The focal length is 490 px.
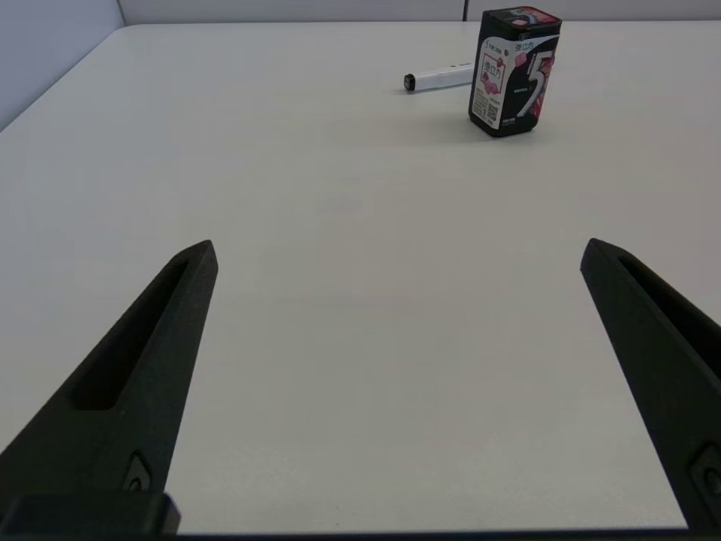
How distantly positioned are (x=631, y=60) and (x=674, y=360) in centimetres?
50.5

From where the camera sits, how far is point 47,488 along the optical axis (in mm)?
60

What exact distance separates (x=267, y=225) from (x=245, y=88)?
211mm

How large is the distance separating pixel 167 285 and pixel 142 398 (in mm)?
30

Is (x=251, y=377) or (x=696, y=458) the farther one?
(x=251, y=377)

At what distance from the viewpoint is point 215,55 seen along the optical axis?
50.4 centimetres

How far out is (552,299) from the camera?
9.35 inches

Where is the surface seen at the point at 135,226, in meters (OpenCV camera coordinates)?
(-0.132, -0.026, 0.287)

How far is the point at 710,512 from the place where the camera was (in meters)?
0.074

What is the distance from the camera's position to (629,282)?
0.318 ft

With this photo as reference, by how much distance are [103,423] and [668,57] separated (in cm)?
59.3

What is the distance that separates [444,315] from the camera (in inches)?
9.10

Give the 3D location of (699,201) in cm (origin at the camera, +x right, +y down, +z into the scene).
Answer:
(21.2, -4.3, 29.7)

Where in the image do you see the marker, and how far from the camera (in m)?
(438, 77), 0.423 m

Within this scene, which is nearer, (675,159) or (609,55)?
(675,159)

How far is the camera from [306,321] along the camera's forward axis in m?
0.229

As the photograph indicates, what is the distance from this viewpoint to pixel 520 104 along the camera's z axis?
1.143ft

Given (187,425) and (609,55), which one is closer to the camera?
(187,425)
